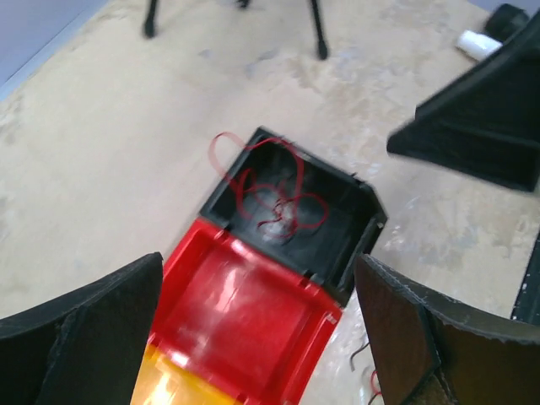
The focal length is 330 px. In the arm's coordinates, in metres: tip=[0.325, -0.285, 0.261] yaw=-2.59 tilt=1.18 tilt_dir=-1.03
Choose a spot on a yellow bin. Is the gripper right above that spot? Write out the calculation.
Yellow bin: pixel (164, 384)
Where the gripper would land: (259, 297)
Gap right in the image ≈ -0.081 m
Gap up in the image ≈ -0.078 m
Image right, in the arm's axes = (cos(yaw), sin(yaw)) = (cos(-2.59), sin(-2.59)) = (-0.852, -0.524)
Image up, in the arm's axes = (-sin(yaw), cos(yaw)) = (0.524, -0.852)
Move = gap right × image right + gap up × image up = -0.081 × (-0.852, -0.524) + (-0.078) × (0.524, -0.852) = (0.028, 0.109) m
Goal = tip + move = (0.325, -0.285) + (0.028, 0.109) = (0.353, -0.176) m
Length of the move = √(0.028² + 0.109²) = 0.113 m
Lined up (within 0.02 m)? 0.113 ≥ 0.02, so no
